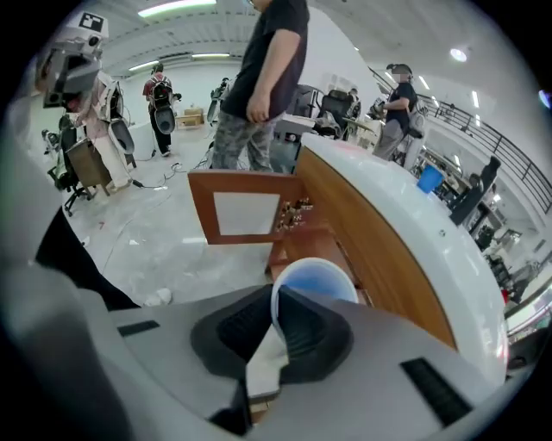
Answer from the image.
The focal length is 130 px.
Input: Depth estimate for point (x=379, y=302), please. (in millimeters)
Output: 104 millimeters.
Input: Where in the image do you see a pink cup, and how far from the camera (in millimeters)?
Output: No pink cup in view.
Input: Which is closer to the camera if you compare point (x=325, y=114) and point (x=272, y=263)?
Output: Point (x=272, y=263).
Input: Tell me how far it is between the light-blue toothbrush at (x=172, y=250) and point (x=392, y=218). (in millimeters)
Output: Light-blue toothbrush not visible.
